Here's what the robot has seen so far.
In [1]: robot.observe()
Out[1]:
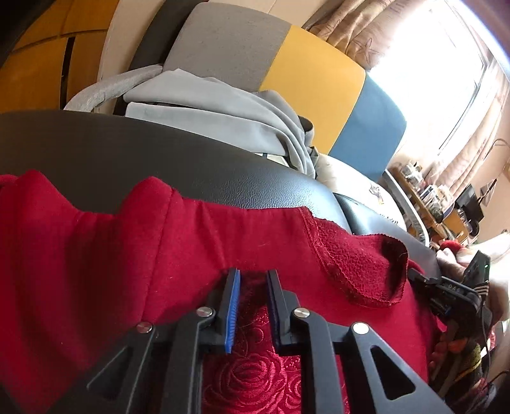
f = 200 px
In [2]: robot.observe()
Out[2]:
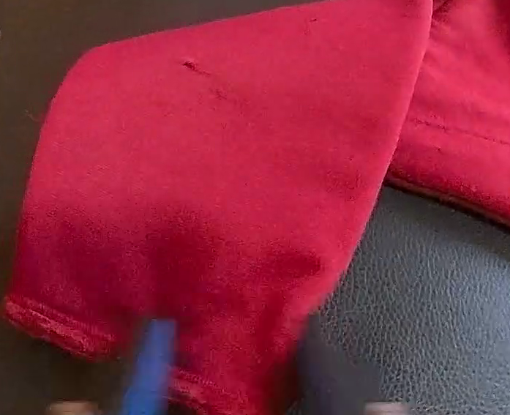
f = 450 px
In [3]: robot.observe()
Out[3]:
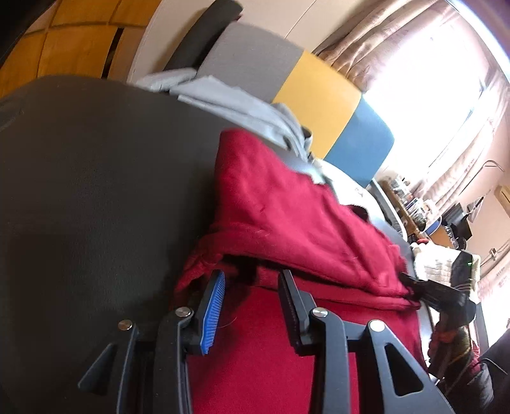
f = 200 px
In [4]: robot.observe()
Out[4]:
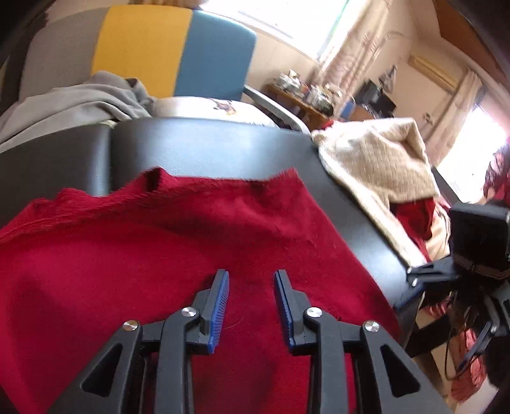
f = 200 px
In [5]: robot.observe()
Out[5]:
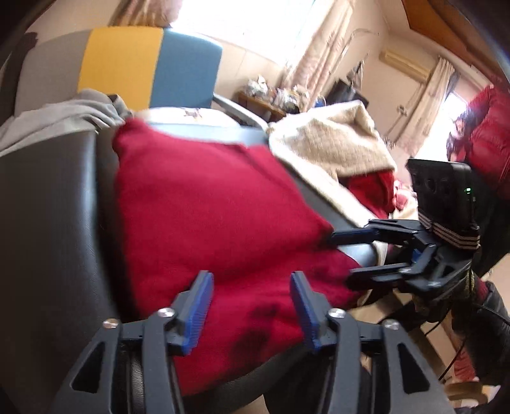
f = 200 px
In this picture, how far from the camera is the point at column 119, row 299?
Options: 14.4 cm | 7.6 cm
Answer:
14.4 cm
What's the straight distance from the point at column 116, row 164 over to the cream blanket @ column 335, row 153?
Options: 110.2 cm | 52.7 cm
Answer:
52.7 cm
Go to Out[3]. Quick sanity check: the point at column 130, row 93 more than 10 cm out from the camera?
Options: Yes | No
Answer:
Yes
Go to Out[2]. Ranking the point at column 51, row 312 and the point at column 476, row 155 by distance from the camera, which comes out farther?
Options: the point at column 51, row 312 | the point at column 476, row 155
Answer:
the point at column 476, row 155
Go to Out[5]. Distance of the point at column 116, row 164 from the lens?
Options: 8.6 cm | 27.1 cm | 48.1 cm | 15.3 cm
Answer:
27.1 cm
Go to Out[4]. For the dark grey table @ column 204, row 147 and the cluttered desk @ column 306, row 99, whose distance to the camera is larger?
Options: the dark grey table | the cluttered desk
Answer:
the cluttered desk
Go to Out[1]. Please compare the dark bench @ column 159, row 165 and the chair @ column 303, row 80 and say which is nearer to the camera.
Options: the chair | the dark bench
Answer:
the dark bench
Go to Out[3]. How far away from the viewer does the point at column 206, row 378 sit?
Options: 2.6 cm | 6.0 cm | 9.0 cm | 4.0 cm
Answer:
9.0 cm
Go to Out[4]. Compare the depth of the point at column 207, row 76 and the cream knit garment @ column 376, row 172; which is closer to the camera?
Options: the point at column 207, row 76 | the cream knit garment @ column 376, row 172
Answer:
the cream knit garment @ column 376, row 172
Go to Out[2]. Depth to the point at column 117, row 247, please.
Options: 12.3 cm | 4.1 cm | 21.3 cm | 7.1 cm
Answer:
12.3 cm
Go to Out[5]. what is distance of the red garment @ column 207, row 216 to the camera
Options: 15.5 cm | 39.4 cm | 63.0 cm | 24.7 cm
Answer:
15.5 cm
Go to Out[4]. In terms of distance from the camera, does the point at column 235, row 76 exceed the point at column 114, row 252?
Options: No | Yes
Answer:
Yes
